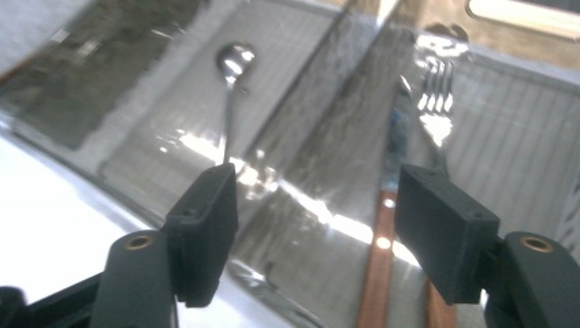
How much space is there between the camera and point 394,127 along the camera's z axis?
23.7 cm

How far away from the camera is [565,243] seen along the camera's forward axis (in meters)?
0.179

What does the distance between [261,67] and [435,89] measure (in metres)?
0.155

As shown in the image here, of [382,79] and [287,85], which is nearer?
[382,79]

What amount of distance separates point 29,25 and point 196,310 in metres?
0.357

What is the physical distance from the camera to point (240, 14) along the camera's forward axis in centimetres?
31.8

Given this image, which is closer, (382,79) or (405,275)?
(405,275)

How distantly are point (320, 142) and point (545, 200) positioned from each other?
0.526 ft

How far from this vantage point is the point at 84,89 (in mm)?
298

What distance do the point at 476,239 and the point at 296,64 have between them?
0.241m

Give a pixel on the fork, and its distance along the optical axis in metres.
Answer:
(434, 85), 0.250 metres

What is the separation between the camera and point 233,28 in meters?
0.311

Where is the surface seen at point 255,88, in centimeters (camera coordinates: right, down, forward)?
(-3.2, -6.9, 27.2)

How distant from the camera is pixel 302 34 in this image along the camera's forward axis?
294 mm

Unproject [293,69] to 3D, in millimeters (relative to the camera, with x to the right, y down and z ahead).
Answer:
(4, -88, 277)

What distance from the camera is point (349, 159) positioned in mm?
230

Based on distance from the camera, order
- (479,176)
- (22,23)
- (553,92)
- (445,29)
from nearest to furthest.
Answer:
1. (479,176)
2. (553,92)
3. (445,29)
4. (22,23)

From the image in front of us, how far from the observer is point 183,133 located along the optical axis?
0.261 metres
